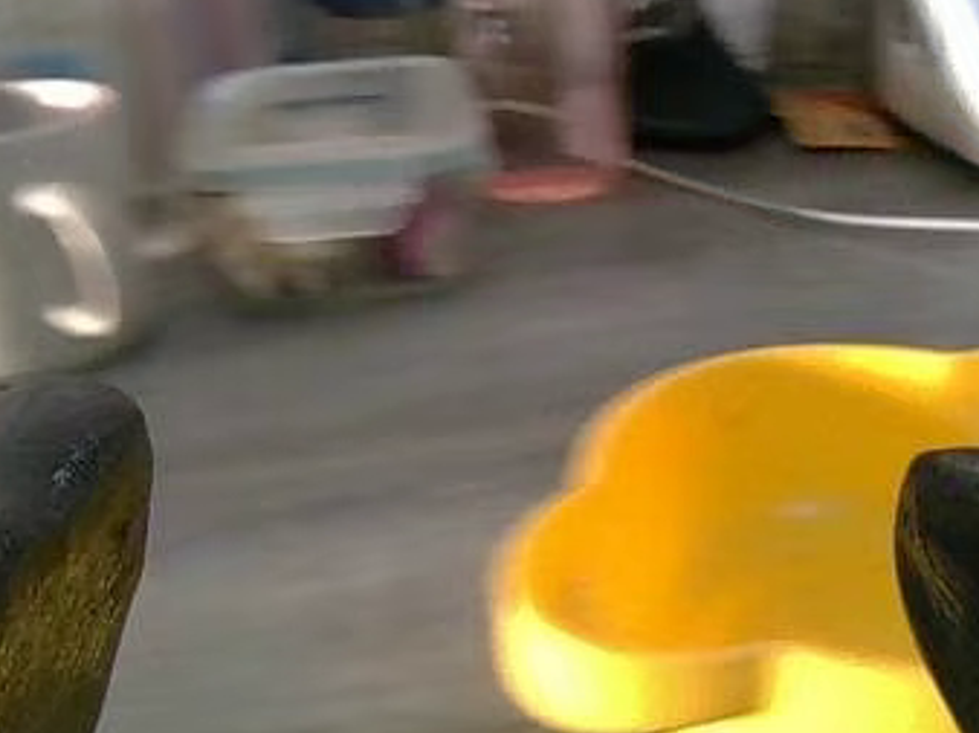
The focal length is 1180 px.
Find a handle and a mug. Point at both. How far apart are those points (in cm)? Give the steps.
Handle: at (94, 317), depth ≈ 38.0 cm
Mug: at (4, 186), depth ≈ 35.4 cm
Offset across the image ≈ 4.3 cm
Depth offset = 38.0 − 35.4 = 2.6 cm
Distance = √(offset across the image² + depth offset²) = √(4.3² + 2.6²) = 5.0 cm
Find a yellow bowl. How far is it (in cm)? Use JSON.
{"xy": [699, 601], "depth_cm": 24.0}
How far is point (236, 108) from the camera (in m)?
0.451
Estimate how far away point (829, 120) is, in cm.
57.2
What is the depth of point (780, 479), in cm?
25.1
